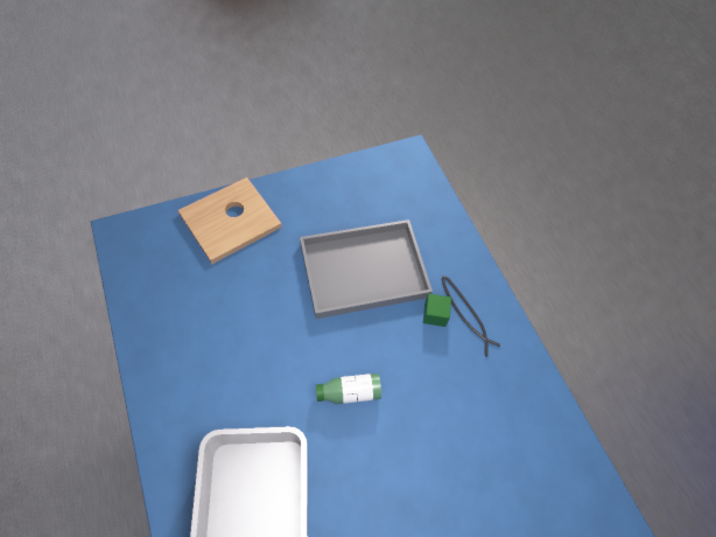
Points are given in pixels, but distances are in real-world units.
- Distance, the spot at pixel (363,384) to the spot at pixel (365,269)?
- 25.9cm
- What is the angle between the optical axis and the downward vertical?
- 29 degrees
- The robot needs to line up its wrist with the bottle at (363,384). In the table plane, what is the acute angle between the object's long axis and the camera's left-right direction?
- 7 degrees
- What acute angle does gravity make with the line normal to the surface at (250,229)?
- 0 degrees
